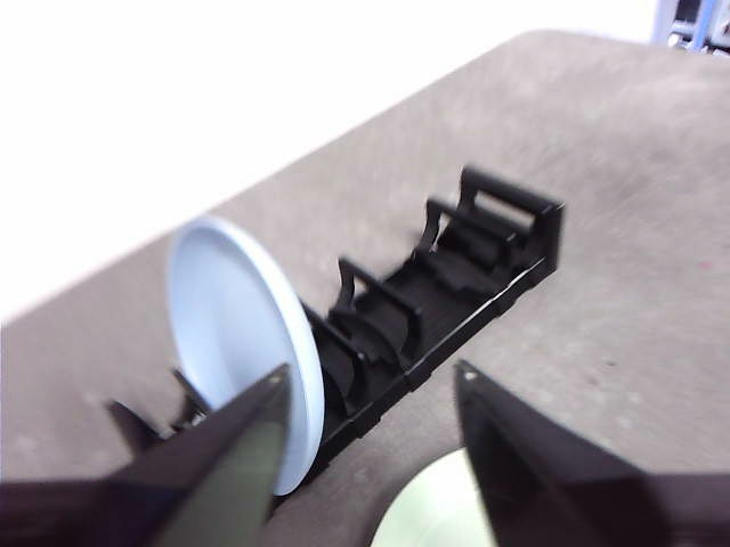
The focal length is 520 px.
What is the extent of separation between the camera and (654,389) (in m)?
0.407

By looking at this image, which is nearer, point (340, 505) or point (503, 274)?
point (340, 505)

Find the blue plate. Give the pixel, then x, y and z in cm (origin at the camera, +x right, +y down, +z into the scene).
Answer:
(234, 329), at (-10.9, 4.3, 40.3)

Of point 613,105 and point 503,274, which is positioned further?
point 613,105

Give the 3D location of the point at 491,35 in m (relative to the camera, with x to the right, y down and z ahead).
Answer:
(0.211, -0.430, 0.937)

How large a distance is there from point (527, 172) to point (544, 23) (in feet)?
1.772

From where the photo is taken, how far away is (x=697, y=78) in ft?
2.468

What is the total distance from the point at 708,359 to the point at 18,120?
2.215ft

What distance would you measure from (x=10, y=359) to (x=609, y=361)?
588 millimetres

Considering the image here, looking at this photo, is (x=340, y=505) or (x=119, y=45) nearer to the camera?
(x=340, y=505)

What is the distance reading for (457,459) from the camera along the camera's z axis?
0.367m

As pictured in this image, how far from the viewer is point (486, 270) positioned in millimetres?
502

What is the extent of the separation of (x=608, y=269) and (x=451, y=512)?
28.6 centimetres

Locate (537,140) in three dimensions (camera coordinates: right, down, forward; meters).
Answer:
(0.221, -0.180, 0.700)

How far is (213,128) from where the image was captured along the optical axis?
66.7cm

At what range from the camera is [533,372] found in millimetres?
437

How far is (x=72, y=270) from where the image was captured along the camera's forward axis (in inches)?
24.64

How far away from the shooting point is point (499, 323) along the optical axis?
0.482m
